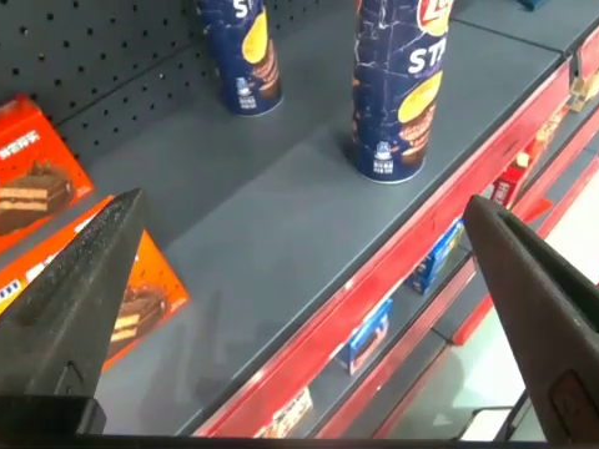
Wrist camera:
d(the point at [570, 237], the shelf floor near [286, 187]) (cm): 124
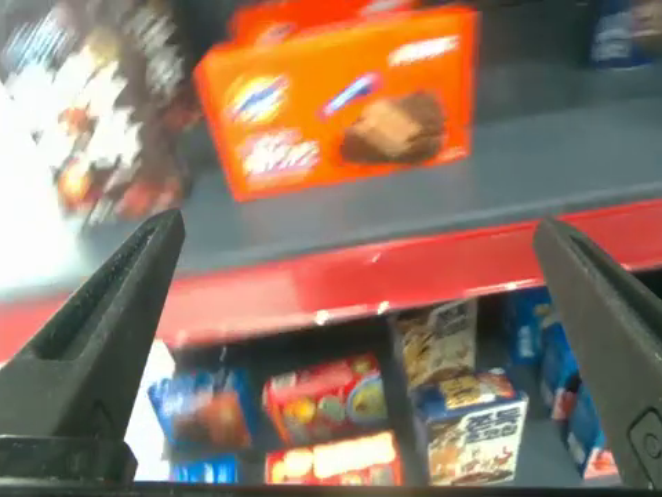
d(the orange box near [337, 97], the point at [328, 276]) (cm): 12
